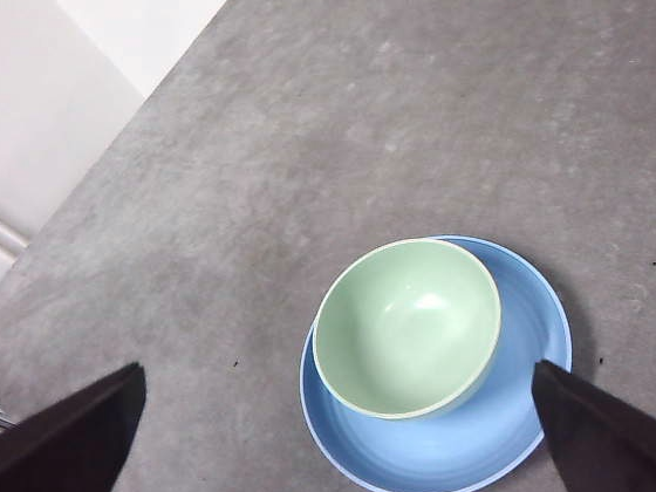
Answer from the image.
Question: whats closer to the camera the plate at (523, 422) or the bowl at (408, 327)
Answer: The plate

Question: Is the separation between the spot at (38, 56) and the camera under 56cm?
Answer: No

Question: Which of the two, the spot at (11, 162) or the spot at (500, 436), is further from the camera?
Answer: The spot at (11, 162)

